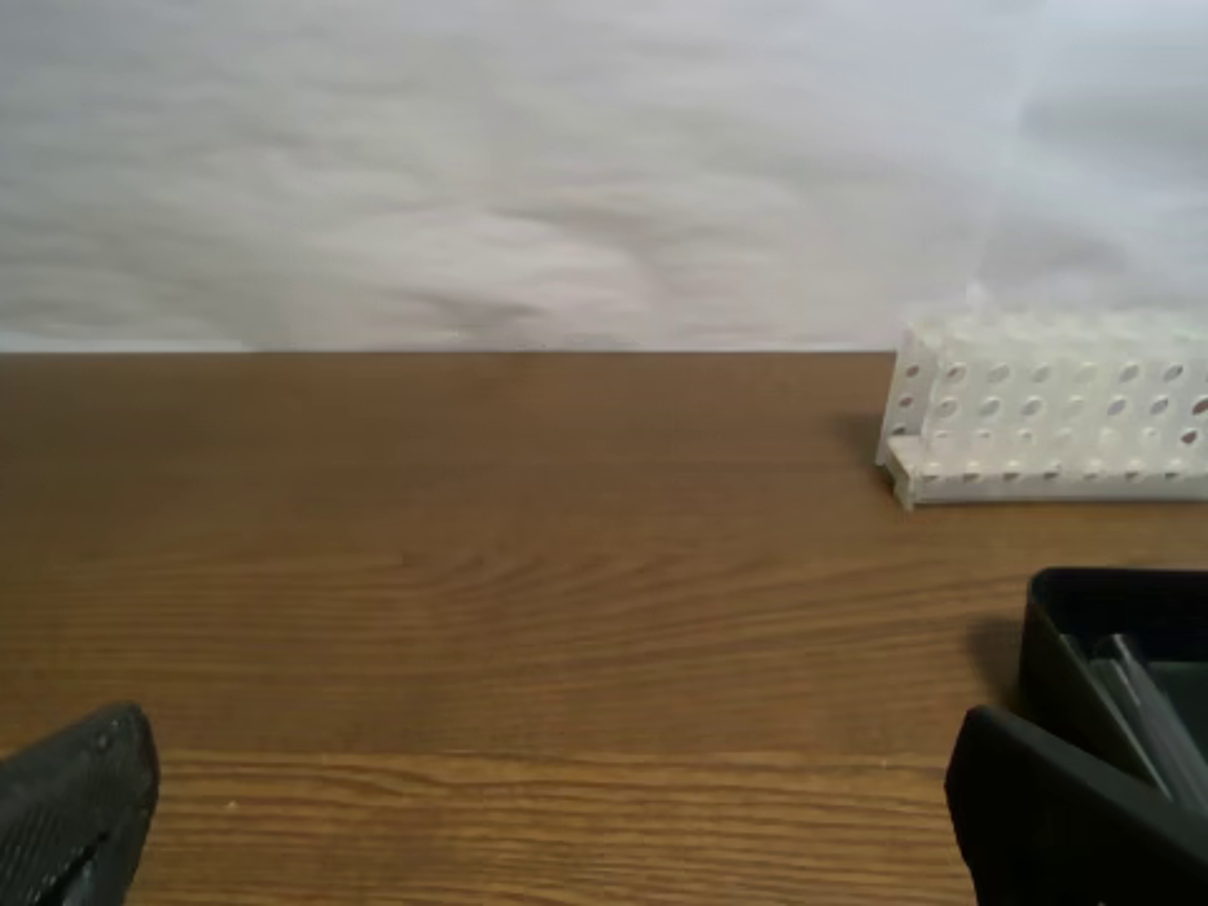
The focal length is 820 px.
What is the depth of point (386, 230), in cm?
60.9
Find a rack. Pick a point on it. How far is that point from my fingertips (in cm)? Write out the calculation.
Where the fingertips would meet: pixel (548, 757), depth ≈ 9.6 cm
Rack: pixel (1078, 408), depth ≈ 42.8 cm
Forward = object depth − fingertip depth = 42.8 − 9.6 = 33.2 cm
Right of the fingertips ≈ 28.1 cm
Down from the fingertips ≈ -6.0 cm
Distance = √(forward² + right² + down²) = √(33.2² + 28.1² + (-6.0)²) = 43.9 cm
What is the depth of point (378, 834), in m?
0.28
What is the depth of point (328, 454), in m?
0.51
